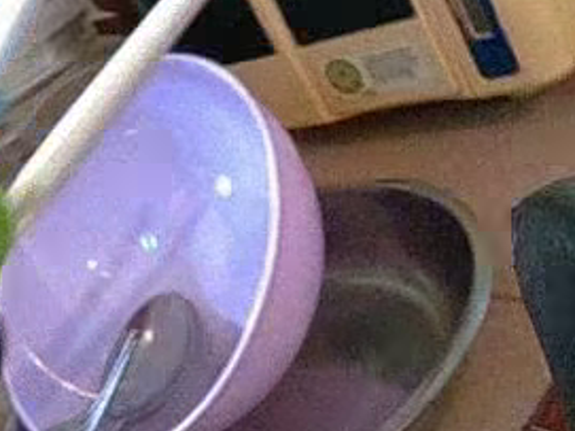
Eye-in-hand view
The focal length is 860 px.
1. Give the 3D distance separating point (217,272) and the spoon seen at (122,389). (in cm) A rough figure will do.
Roughly 6 cm.
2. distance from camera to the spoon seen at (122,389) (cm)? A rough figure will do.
29 cm, roughly.
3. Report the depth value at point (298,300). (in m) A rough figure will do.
The depth is 0.26 m.
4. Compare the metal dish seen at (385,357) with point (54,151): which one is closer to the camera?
Point (54,151) is nearer the lens.
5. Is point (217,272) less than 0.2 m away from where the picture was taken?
no
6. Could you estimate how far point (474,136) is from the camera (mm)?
It's 398 mm away.
